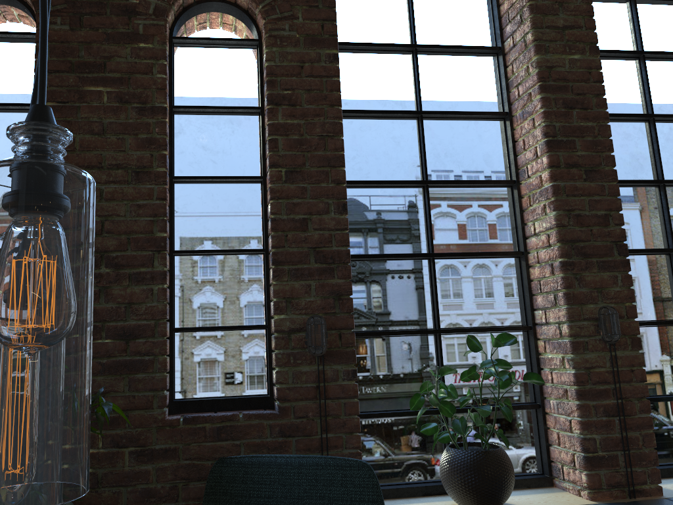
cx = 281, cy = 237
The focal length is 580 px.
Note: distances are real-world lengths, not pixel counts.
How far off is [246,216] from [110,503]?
3.90 feet

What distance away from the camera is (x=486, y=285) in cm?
267

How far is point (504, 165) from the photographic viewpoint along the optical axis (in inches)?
110

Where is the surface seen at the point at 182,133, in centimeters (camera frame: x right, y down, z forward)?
(-42, -44, 247)

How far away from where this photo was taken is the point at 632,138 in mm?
2906

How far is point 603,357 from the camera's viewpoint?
7.77 feet

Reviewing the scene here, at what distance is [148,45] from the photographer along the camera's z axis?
2.38 metres

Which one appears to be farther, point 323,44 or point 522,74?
point 522,74

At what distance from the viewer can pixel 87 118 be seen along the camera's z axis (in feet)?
7.50

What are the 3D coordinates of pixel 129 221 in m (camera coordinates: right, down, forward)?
(-0.58, -0.06, 2.23)

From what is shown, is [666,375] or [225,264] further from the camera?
[666,375]

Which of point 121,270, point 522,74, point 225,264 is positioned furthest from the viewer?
point 522,74

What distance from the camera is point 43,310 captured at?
363 millimetres

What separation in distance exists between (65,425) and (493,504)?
2.22m

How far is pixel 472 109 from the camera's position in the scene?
282 cm

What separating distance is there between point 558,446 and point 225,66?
7.16ft

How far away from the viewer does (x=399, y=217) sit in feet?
8.77

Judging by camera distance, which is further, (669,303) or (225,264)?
(669,303)

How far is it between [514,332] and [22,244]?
262 centimetres

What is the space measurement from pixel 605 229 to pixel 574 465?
99 centimetres

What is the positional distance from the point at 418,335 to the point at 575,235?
782 mm

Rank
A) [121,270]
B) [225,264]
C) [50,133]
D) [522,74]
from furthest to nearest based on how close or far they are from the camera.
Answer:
[522,74], [225,264], [121,270], [50,133]

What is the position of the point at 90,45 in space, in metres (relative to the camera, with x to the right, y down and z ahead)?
(-0.78, -0.78, 2.35)
